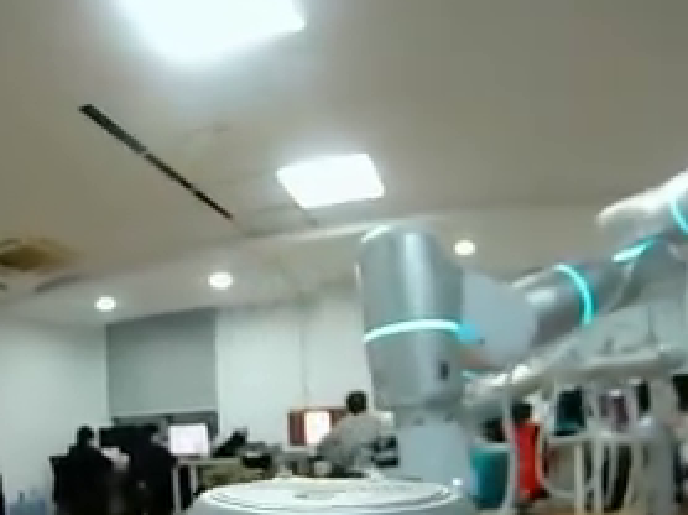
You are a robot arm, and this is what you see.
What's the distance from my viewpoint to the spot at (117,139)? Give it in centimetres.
Somewhere near 270.6 cm.

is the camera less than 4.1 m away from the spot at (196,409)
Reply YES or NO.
NO

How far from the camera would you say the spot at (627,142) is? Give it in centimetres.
Roughly 301.3 cm.

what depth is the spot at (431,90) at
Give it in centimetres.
About 264.2 cm from the camera.

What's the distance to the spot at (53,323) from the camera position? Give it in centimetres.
Estimated at 533.0 cm.

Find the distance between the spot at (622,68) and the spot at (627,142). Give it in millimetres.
Looks like 823 mm.

